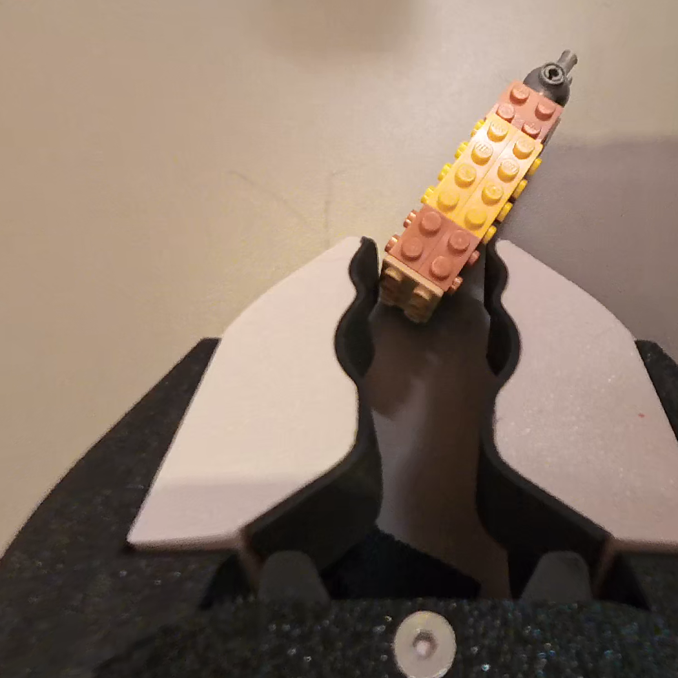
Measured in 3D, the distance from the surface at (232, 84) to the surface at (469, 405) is 4.7 inches.
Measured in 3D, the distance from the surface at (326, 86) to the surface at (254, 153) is 1.3 inches.
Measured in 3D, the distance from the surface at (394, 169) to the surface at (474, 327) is 2.1 inches.
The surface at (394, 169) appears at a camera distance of 6.1 inches.
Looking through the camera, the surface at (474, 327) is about 5.8 inches away.
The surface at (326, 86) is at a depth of 6.3 inches.
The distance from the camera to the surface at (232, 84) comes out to 6.2 inches.
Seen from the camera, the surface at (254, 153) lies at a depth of 6.1 inches.
